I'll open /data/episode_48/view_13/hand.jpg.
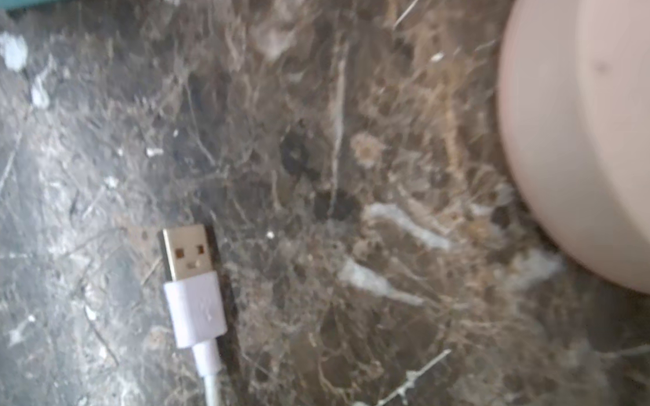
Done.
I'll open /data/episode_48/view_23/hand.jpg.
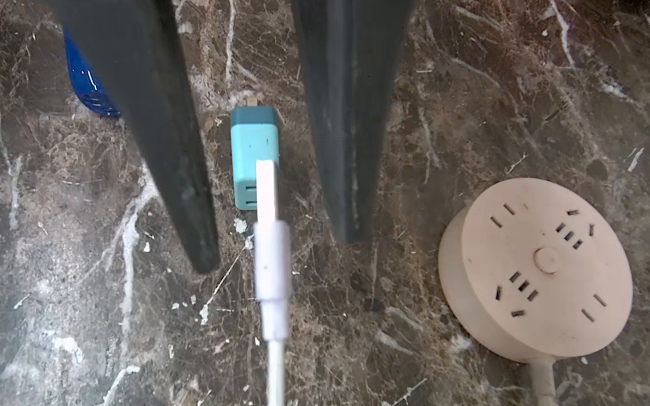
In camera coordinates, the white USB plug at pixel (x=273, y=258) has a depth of 7.8 cm.
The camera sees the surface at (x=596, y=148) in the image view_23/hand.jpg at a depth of 32.1 cm.
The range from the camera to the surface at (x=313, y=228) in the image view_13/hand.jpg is 10.5 cm.
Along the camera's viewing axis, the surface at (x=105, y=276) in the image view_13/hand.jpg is 9.9 cm out.
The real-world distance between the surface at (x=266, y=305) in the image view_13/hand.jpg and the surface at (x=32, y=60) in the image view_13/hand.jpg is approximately 8.7 cm.
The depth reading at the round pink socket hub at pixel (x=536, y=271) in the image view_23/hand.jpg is 23.2 cm.
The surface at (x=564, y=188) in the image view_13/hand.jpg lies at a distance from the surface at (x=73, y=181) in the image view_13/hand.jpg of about 12.1 cm.
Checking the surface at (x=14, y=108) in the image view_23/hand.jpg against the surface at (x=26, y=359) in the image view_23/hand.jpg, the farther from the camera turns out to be the surface at (x=14, y=108) in the image view_23/hand.jpg.
